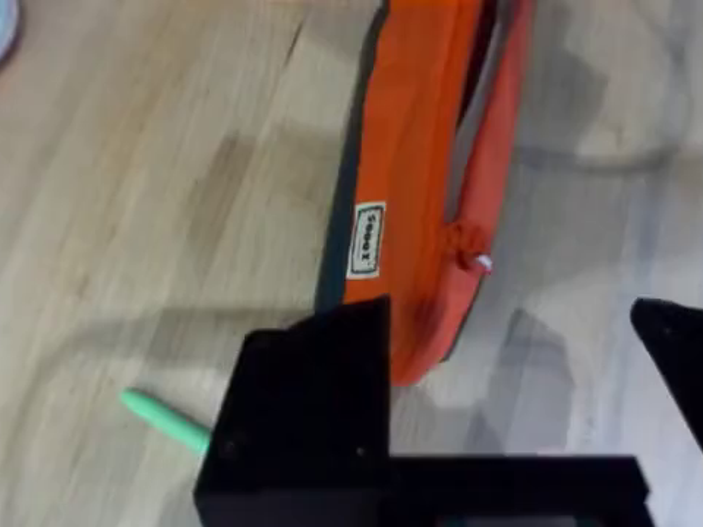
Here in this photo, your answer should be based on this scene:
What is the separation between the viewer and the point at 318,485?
0.097m

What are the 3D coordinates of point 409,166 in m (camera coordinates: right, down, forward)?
(0.025, -0.042, 0.231)

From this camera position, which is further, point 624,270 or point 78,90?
point 624,270

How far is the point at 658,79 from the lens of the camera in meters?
0.344

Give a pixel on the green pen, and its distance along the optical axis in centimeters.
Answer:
(166, 419), 26.8 centimeters

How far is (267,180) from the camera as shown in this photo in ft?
0.980

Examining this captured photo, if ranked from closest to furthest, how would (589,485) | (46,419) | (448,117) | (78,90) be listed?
(589,485)
(448,117)
(46,419)
(78,90)

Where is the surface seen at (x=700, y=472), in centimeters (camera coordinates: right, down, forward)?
(20.8, 12.4, 30.2)

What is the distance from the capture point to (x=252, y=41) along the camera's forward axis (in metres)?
0.309

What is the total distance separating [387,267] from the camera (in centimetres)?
23.5

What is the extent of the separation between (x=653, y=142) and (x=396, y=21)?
0.635ft

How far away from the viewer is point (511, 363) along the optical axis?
0.983 ft

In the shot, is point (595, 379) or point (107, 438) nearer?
point (107, 438)

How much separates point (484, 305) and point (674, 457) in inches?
5.77

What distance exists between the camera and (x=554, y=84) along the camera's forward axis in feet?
1.090

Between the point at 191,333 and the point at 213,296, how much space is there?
22mm

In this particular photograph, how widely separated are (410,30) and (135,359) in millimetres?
210

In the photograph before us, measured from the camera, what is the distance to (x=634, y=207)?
0.326 metres
